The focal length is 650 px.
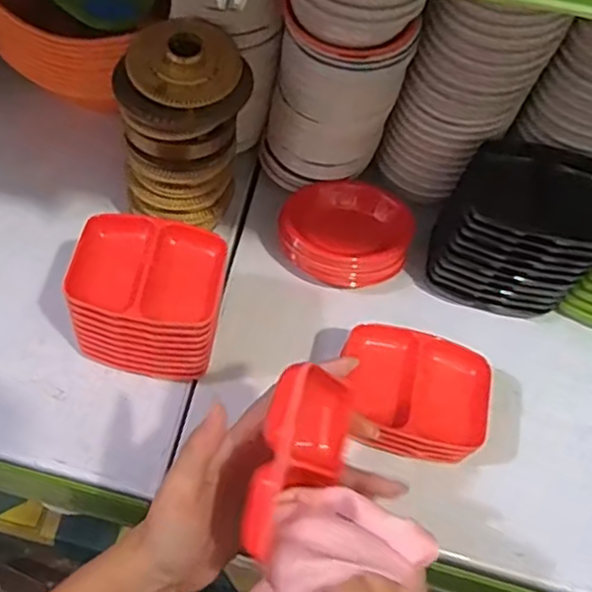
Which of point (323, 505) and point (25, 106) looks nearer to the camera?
point (323, 505)

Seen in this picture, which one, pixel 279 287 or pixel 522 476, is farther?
pixel 279 287

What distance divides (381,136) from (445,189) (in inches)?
2.59

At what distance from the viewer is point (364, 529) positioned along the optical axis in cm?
31.2

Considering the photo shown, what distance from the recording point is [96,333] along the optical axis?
1.357 feet

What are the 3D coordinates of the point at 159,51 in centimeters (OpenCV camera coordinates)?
(-9.3, -16.3, 42.8)

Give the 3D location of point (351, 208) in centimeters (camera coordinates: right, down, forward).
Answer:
(3.8, -6.7, 51.7)

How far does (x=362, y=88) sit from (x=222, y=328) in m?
0.203

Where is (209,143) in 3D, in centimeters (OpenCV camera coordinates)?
(-6.3, -10.6, 45.5)

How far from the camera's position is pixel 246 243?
1.812 ft

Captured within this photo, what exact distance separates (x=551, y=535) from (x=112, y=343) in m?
0.322

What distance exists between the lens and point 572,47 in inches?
18.61

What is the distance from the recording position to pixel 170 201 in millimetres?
483

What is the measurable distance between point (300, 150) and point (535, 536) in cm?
32.4

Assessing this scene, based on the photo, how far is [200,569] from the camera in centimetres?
34.6

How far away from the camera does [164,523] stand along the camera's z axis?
31.7 cm

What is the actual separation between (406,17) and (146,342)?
0.265 metres

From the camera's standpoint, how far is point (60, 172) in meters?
0.556

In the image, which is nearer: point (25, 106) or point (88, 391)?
point (88, 391)

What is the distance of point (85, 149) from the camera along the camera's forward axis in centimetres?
56.1

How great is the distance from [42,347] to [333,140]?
27.3 centimetres

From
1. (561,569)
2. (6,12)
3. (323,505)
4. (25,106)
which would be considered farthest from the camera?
(25,106)

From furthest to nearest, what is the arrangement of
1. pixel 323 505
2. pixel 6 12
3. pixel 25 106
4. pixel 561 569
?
1. pixel 25 106
2. pixel 6 12
3. pixel 561 569
4. pixel 323 505
